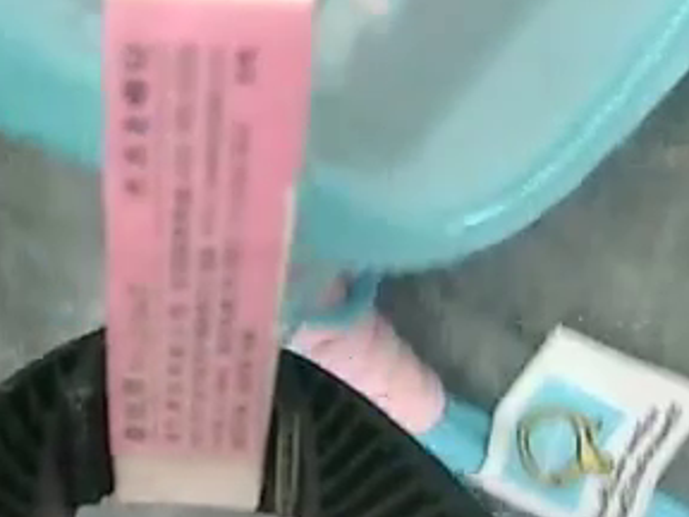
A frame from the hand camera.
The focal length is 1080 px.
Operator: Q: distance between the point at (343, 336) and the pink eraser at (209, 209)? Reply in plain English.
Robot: Around 2.8 inches, point to point.
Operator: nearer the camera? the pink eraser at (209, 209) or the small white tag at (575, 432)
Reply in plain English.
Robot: It's the pink eraser.
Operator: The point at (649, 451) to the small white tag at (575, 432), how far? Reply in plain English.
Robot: Around 0.5 inches.
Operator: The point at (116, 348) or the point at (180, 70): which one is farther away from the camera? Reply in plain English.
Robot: Probably the point at (116, 348).
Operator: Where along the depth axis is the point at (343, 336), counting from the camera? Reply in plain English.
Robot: Somewhere near 6.4 inches.
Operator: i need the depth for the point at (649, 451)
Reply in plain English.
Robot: It's 6.9 inches away.
